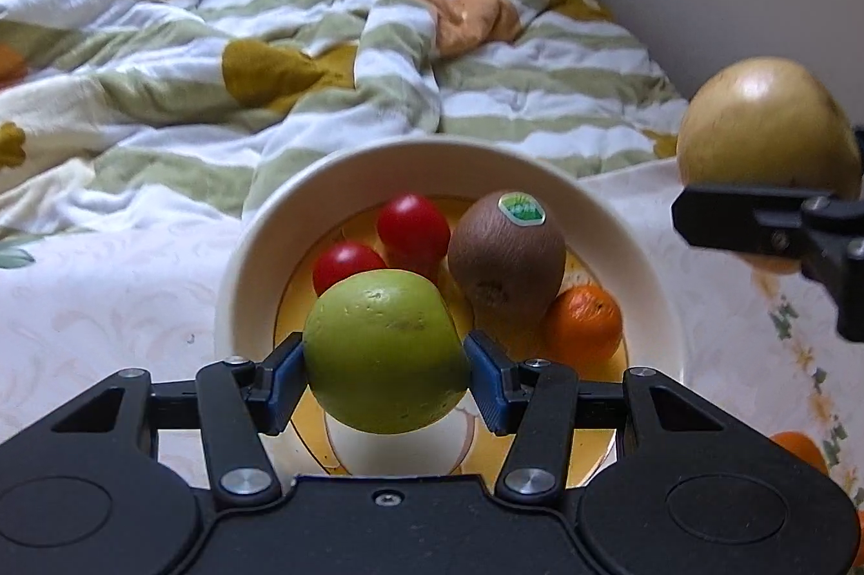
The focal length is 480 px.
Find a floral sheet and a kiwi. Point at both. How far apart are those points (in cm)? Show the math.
Floral sheet: pixel (66, 300), depth ≈ 18.5 cm
Kiwi: pixel (507, 257), depth ≈ 18.2 cm
Offset in the image plane ≈ 19.6 cm
Depth offset = 18.5 − 18.2 = 0.3 cm
Total distance = √(offset in the image plane² + depth offset²) = √(19.6² + 0.3²) = 19.6 cm
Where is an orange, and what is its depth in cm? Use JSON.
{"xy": [583, 324], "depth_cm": 17.8}
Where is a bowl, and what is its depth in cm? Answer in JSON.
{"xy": [634, 252], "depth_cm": 20.7}
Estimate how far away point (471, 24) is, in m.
0.696
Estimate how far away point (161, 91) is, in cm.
50.4
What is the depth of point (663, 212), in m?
0.275
